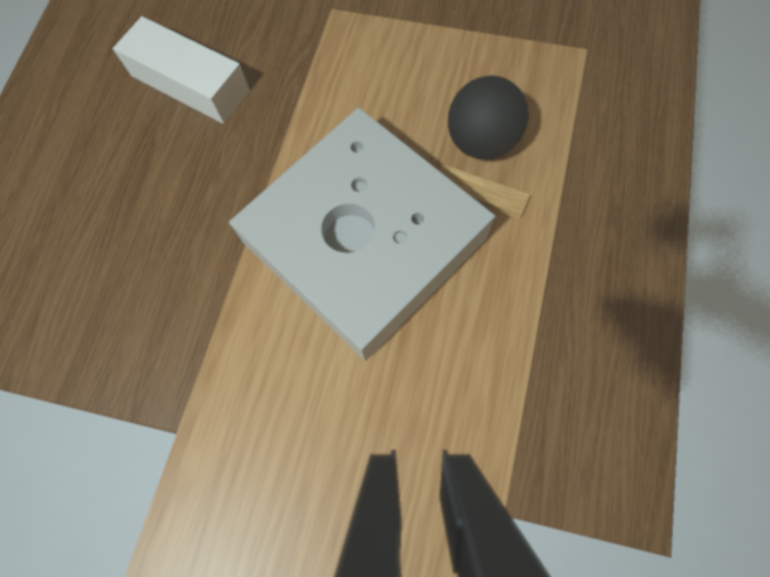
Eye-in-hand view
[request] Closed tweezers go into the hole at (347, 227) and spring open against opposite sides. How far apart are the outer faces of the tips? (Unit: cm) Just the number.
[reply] 4.2
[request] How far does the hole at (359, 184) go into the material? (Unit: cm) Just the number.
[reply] 0.8
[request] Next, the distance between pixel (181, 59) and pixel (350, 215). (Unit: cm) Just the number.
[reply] 22.3
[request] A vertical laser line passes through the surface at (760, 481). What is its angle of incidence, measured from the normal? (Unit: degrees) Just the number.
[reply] 0
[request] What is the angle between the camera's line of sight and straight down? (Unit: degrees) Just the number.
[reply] 19
